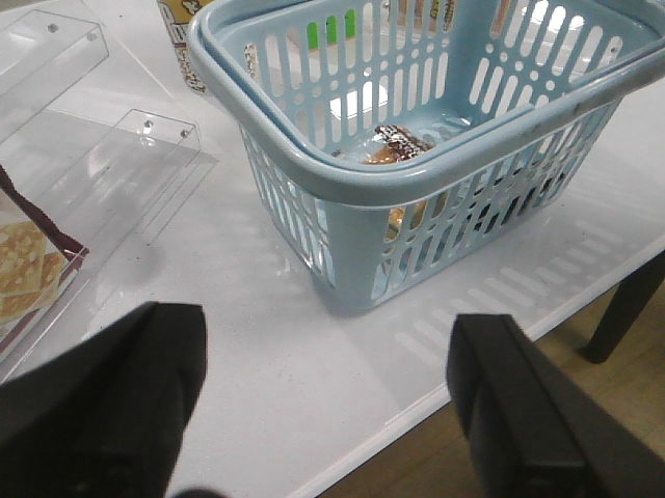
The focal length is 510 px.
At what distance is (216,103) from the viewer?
1.971 ft

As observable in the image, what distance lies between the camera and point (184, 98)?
0.609m

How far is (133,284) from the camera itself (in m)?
0.433

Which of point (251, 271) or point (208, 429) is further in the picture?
point (251, 271)

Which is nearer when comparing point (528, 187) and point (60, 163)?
point (528, 187)

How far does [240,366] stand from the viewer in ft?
1.257

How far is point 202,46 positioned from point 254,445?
26.8 centimetres

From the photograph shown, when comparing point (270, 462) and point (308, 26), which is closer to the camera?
point (270, 462)

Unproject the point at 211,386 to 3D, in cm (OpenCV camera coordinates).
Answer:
(-8.9, 11.7, 37.3)

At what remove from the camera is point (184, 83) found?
0.627 meters

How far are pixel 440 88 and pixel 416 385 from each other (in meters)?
0.322

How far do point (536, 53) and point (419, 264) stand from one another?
0.220m

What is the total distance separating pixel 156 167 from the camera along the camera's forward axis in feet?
1.736

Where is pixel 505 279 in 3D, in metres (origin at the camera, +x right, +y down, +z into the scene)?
(0.145, 0.045, 0.432)

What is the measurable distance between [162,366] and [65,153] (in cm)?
53.1

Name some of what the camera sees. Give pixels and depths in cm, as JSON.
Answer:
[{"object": "basket", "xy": [343, 171], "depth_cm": 25.6}]

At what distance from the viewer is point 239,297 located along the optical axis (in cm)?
42.3

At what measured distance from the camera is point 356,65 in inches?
18.28
